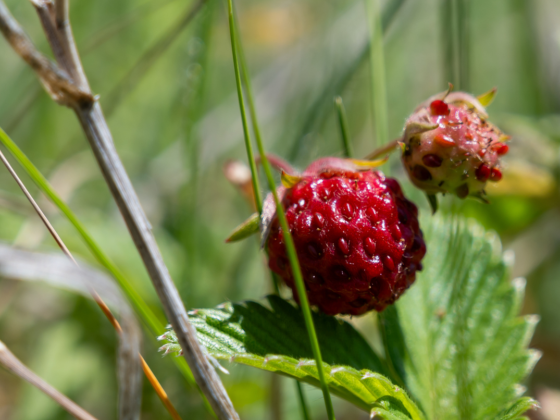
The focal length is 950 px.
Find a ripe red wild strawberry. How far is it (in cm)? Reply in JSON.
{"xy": [345, 236], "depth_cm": 7.7}
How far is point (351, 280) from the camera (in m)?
0.076
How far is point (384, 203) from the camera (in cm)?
7.9
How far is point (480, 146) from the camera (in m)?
0.078
